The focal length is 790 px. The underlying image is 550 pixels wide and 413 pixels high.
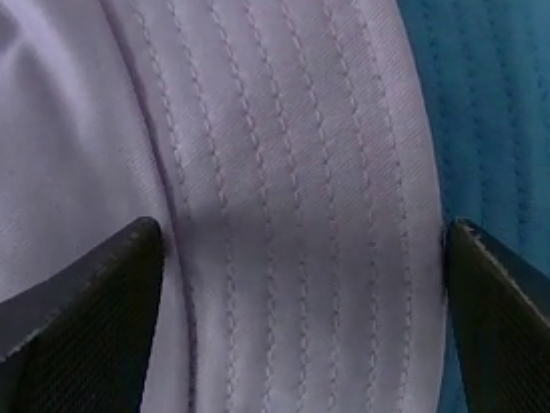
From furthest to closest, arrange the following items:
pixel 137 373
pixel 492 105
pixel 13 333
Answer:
pixel 492 105 > pixel 137 373 > pixel 13 333

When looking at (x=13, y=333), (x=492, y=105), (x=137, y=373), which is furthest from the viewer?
(x=492, y=105)

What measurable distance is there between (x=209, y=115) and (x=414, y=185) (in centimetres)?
3.9

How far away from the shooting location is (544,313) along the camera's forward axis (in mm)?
96

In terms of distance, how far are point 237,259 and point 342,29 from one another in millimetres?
45

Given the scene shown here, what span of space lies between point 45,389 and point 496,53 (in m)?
0.114

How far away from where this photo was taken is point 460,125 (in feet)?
0.517

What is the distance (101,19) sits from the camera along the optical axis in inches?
5.43

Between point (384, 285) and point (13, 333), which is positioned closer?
point (13, 333)

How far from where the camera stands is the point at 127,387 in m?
0.125

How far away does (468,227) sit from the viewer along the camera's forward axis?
0.449ft

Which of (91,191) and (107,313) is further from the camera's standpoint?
(91,191)

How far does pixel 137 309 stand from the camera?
12.9cm

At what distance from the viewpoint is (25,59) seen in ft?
0.461

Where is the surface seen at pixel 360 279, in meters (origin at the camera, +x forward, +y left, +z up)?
(0.145, -0.016, -0.013)

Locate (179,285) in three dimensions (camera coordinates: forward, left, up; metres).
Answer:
(0.141, 0.017, -0.014)

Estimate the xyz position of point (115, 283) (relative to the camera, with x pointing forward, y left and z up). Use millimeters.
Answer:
(117, 23, -11)

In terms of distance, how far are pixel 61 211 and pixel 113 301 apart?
0.030m

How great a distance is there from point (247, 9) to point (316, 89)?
0.061 feet

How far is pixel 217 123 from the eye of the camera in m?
0.137

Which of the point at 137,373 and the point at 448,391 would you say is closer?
the point at 137,373

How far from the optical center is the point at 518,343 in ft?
0.322

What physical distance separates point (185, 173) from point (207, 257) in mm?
15
